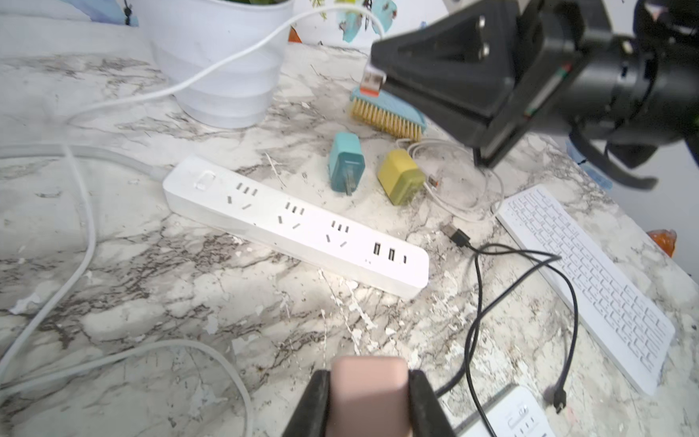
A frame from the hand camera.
Could you estimate how far the white power strip at [295, 226] is from the camera? Reply in plain English. The white power strip at [295, 226] sits about 222 millimeters away.
Point [456, 191] — depth? Reply in plain English. The camera is 356 millimeters from point [456, 191].
Compute the norm of the vector from the pink charger block at [367, 404] to the brush at [387, 111]. Reply in plain English. Best guess: 383 millimeters.
Range to point [398, 54]? Reply in plain English. I'd say 146 millimeters.
What distance separates the brush at [387, 111] from the camera? Reply in plain English. 397 millimeters.
Say the depth of the pink charger block at [367, 404]. Reply in plain English. Its depth is about 72 millimeters.
Say the depth of point [185, 20]. Reply in plain English. It's roughly 198 millimeters from the lens.
